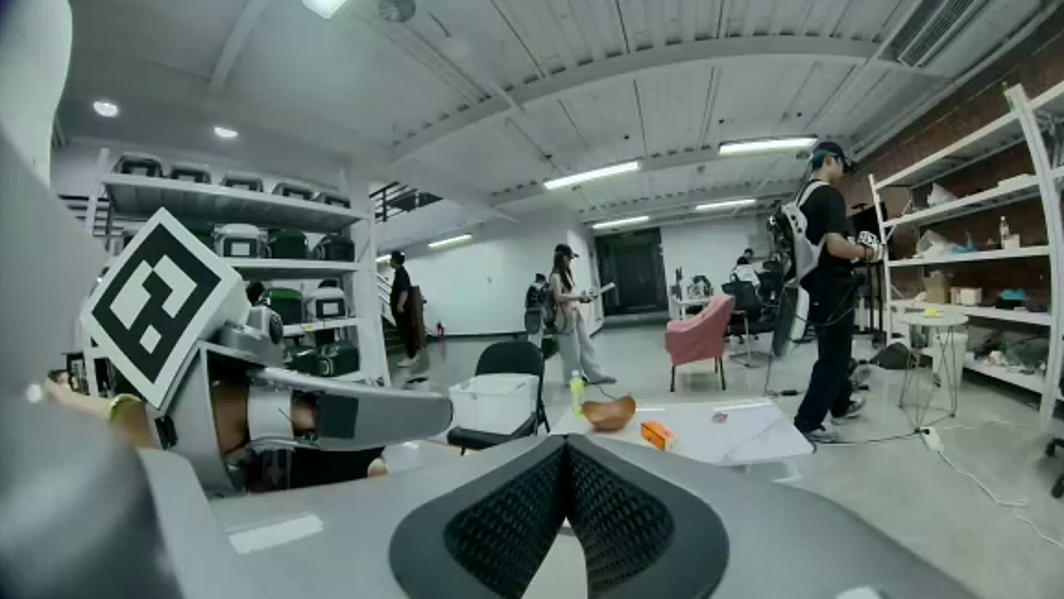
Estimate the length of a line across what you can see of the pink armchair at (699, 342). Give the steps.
Physical size ≈ 53.8 cm
Edge pixels: (665, 342), (723, 342)
Size in pixels = 723 − 665 = 58 px
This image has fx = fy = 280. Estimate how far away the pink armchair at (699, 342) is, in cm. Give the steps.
Distance from the camera = focal length × physical size ÷ size in pixels = 280 × 53.8 ÷ 58 = 259.7 cm
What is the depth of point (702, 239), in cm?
521.0
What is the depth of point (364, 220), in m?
2.04
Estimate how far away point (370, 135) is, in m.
2.31
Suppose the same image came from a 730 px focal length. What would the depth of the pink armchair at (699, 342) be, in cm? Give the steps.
Distance from the camera = focal length × physical size ÷ size in pixels = 730 × 53.8 ÷ 58 = 677.1 cm
